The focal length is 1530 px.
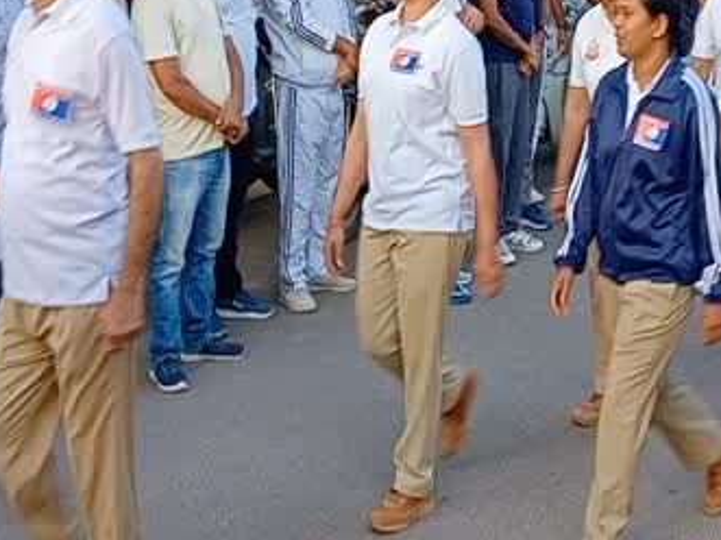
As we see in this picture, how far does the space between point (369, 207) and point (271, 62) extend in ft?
9.25

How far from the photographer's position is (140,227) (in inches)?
148

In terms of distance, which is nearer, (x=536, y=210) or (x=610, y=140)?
(x=610, y=140)

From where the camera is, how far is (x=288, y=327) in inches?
276

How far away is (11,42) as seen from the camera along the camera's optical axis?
390cm

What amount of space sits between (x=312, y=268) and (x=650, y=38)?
3365mm

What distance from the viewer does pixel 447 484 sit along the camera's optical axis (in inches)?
207

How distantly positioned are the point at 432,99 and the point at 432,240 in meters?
0.44

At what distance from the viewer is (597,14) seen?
625 centimetres

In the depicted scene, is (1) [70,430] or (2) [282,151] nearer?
(1) [70,430]

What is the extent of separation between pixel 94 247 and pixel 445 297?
1390mm

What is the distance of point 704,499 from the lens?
499 centimetres

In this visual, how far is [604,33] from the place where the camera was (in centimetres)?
617

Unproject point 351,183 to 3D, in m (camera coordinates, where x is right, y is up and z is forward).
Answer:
(-0.03, 0.28, 5.04)

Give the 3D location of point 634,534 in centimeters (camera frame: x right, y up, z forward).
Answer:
(86, -83, 481)

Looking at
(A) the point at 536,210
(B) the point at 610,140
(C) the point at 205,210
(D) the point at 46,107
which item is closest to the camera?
(D) the point at 46,107

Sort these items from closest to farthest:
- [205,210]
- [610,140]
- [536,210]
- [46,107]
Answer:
[46,107]
[610,140]
[205,210]
[536,210]

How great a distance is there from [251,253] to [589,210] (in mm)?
3934

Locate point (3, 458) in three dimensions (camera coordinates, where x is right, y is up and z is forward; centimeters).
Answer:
(-89, -47, 401)

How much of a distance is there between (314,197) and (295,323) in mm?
648

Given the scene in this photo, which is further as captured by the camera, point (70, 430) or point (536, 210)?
point (536, 210)

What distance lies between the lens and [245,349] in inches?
263

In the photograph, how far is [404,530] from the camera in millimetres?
4879
